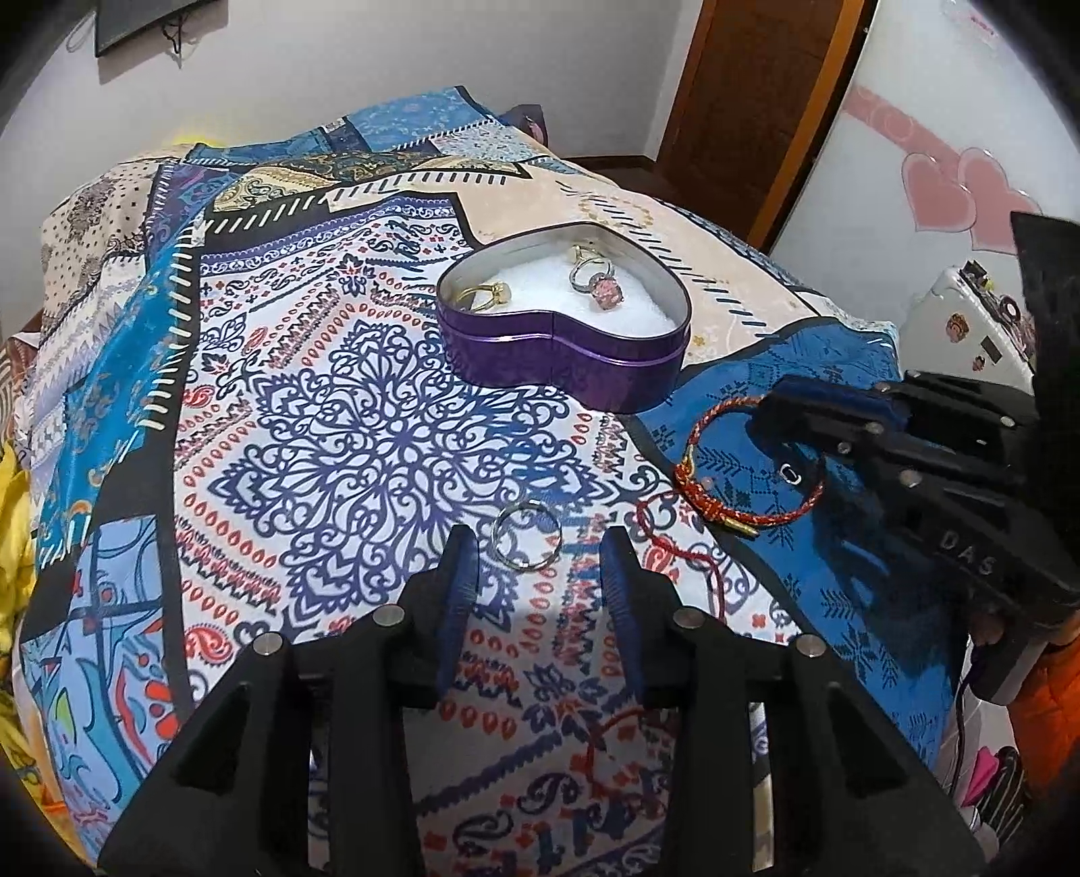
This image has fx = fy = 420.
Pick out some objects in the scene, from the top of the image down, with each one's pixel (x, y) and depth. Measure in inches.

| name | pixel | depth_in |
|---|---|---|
| pink gemstone ring | [603, 287] | 6.7 |
| gold ring | [499, 292] | 6.7 |
| purple heart-shaped box | [603, 371] | 5.6 |

